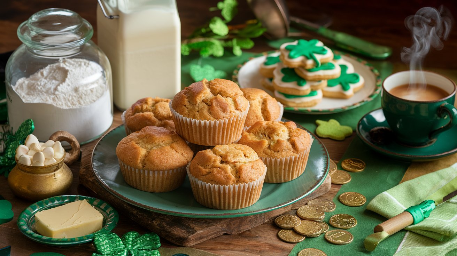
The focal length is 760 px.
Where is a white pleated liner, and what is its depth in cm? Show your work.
Location: (209, 128)
Edge pixels: (175, 126), (241, 130)
Size in pixels = sqrt((241 - 175)^2 + (130 - 126)^2) = 66 px
Physical size ≈ 6.9 cm
Depth = focal length * physical size / size in pixels = 760 * 6.9 / 66 = 79.5 cm
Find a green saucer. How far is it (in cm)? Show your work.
Location: (58, 201)
Edge pixels: (17, 223), (118, 214)
Size in pixels = sqrt((118 - 17)^2 + (223 - 214)^2) = 101 px
Physical size ≈ 10.0 cm
Depth = focal length * physical size / size in pixels = 760 * 10.0 / 101 = 75.2 cm
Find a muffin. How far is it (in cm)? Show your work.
Location: (226, 177)
Edge pixels: (189, 178), (264, 174)
Size in pixels = sqrt((264 - 189)^2 + (178 - 174)^2) = 75 px
Physical size ≈ 7.4 cm
Depth = focal length * physical size / size in pixels = 760 * 7.4 / 75 = 75.0 cm
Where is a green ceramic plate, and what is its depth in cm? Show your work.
Location: (185, 192)
Edge pixels: (99, 181), (315, 188)
Size in pixels = sqrt((315 - 99)^2 + (188 - 181)^2) = 216 px
Physical size ≈ 22.1 cm
Depth = focal length * physical size / size in pixels = 760 * 22.1 / 216 = 77.8 cm
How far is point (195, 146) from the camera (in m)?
0.825
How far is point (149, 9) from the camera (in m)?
0.916
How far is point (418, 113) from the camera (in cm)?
86.5
